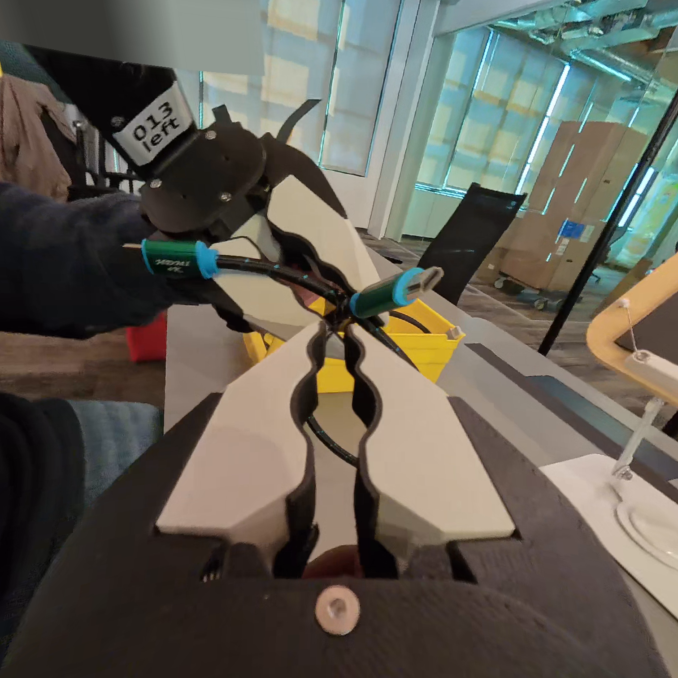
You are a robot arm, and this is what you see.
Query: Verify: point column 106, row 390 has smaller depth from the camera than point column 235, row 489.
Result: no
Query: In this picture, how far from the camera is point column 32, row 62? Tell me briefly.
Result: Approximately 2.65m.
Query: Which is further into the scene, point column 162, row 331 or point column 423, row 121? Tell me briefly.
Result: Point column 423, row 121 is the farther one.
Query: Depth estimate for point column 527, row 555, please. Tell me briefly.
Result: It's about 0.06m away.
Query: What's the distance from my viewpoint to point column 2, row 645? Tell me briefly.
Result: Approximately 0.19m.
